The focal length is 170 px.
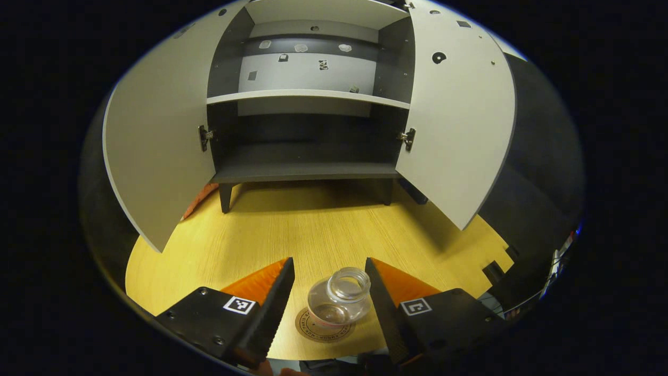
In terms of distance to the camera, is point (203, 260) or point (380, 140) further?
point (380, 140)

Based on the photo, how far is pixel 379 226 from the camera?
0.38 m

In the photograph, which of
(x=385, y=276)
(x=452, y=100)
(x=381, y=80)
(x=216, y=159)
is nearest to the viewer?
(x=385, y=276)

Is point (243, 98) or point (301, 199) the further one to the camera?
point (301, 199)

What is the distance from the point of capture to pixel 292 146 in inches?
18.63

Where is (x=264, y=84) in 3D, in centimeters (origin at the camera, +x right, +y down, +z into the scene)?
(-23.2, -40.0, 43.9)

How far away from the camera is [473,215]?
0.621 feet

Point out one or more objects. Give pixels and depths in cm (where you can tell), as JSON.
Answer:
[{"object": "yellow wooden table", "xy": [310, 225], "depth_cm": 36.6}, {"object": "round brown coaster", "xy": [324, 326]}, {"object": "cabinet", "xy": [310, 92], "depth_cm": 27.2}, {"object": "bottle", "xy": [340, 301]}]

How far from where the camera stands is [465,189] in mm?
206

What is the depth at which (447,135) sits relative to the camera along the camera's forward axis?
0.23 m

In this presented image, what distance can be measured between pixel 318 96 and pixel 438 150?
9.74 inches

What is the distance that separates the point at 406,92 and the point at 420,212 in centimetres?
37.2

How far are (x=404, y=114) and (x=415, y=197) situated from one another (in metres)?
0.28

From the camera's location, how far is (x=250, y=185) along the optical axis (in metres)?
0.48

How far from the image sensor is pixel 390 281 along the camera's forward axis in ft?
0.33

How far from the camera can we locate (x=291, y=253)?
0.967ft

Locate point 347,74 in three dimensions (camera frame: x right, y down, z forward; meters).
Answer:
(0.047, -0.452, 0.472)

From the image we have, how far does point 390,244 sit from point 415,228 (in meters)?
0.10
